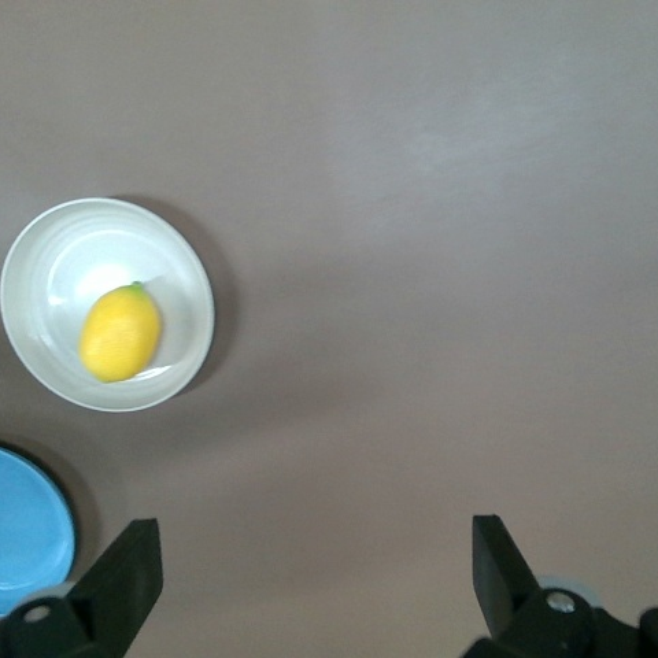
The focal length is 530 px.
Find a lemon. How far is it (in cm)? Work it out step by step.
Pixel: (121, 333)
Opposite edges: (86, 369), (153, 302)
Size in the image = √((153 - 86)² + (369 - 302)²) = 95 px
Physical size ≈ 7.9 cm
Depth = focal length × physical size / size in the image = 530 × 7.9 / 95 = 44.1 cm
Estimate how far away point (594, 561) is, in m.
0.535
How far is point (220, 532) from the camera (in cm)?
55.1
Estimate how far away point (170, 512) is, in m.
0.550
